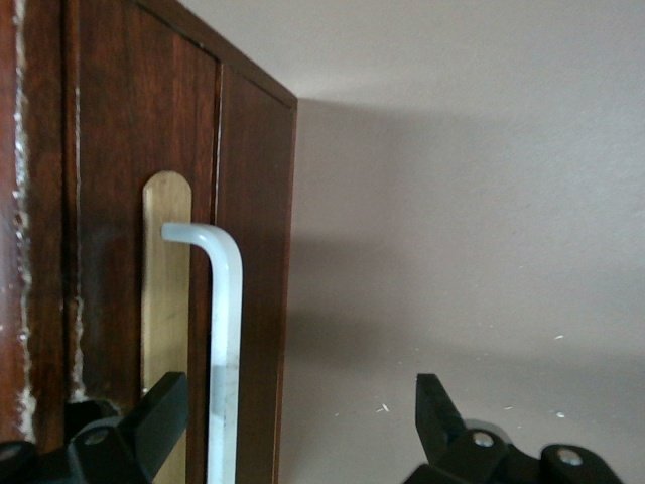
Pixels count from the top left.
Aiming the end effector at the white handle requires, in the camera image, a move up.
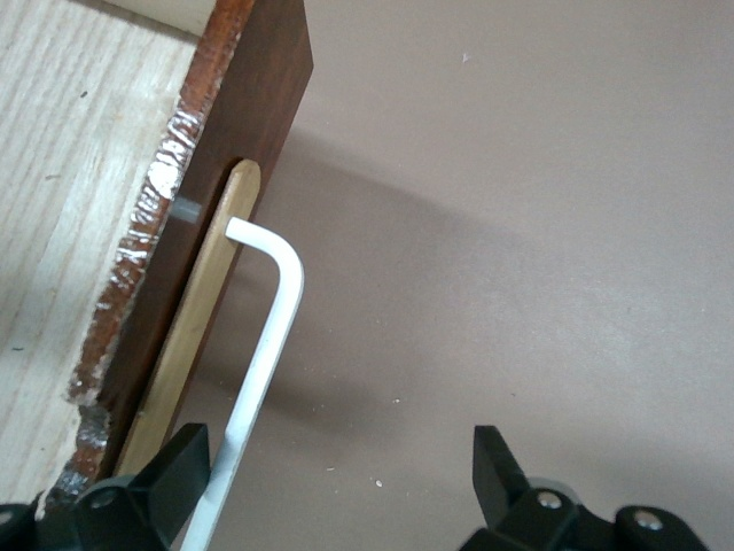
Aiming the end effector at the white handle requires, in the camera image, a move up.
